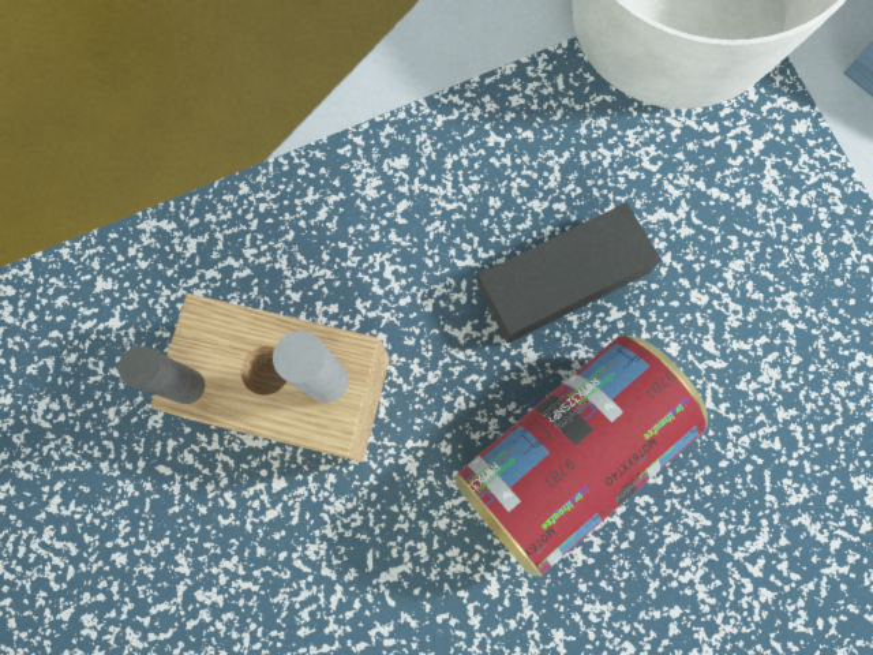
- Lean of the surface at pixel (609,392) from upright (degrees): 64
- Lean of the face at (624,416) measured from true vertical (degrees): 89
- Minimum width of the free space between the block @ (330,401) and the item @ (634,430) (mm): 54
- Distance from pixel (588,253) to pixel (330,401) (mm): 167
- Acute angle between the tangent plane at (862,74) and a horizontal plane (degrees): 90
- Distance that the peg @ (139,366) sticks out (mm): 60
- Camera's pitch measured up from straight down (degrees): 13
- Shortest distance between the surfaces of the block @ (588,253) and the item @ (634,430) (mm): 28
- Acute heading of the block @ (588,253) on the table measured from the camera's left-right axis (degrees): 26
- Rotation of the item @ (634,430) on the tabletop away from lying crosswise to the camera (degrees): 40
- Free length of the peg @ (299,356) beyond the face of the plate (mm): 69
